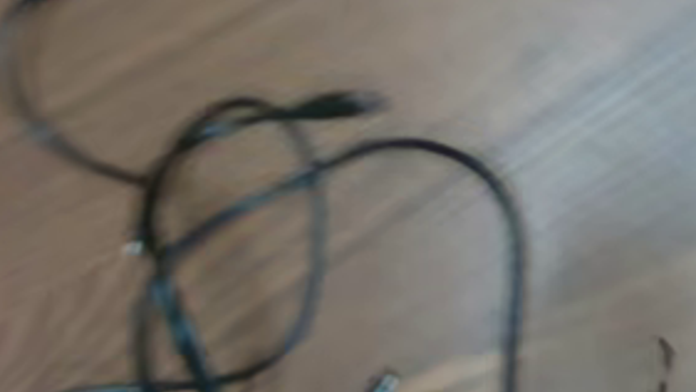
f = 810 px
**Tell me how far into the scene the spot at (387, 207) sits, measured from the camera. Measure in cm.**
40.8

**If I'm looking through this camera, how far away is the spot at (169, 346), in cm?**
44.8

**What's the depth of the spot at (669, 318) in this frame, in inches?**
14.0

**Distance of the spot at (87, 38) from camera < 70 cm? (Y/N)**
Y.

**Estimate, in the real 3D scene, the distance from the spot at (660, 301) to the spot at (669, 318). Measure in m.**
0.009

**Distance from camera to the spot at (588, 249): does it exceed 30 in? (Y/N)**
N.

